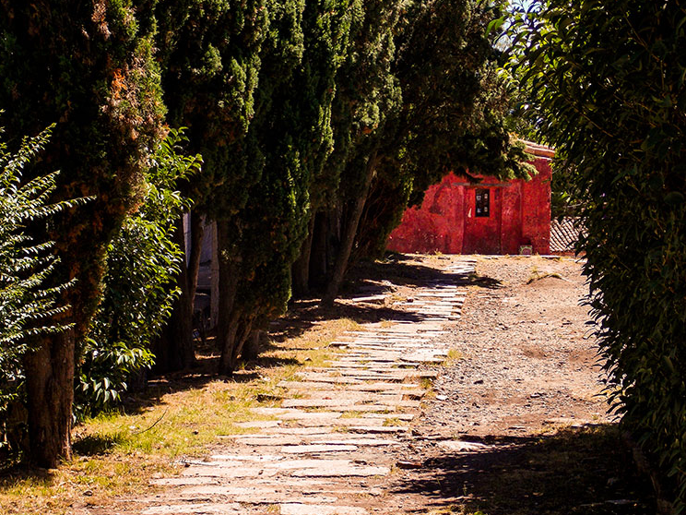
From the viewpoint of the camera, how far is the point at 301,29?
20.1 m

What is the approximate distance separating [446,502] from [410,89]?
68.1 ft

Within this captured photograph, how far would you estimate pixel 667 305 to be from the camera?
653 centimetres

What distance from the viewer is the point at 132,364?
13.8 m

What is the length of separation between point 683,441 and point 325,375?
45.5 ft

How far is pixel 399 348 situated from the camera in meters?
24.2

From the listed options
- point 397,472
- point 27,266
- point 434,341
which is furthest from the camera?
point 434,341

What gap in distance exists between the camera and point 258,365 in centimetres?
2157

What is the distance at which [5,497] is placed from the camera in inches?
431

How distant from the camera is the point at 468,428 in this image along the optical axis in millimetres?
15706

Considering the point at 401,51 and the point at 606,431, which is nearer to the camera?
the point at 606,431

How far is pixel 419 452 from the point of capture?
13.9 meters

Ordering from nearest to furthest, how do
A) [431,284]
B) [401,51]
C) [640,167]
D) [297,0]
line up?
1. [640,167]
2. [297,0]
3. [401,51]
4. [431,284]

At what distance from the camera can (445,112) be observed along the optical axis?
32.4 m

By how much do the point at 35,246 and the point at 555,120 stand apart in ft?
12.0

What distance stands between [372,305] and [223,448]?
18.4m

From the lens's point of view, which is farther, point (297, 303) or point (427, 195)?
point (427, 195)

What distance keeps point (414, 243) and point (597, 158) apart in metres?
48.3

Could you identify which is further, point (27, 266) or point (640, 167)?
point (27, 266)

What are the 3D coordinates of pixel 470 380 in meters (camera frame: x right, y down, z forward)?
(1.61, 1.55, 20.23)

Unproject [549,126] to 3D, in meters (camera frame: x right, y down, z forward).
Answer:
(1.42, -0.90, 11.07)

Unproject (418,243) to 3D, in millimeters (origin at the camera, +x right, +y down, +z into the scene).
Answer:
(2670, -508, 56993)

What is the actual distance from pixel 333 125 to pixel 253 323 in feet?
15.5
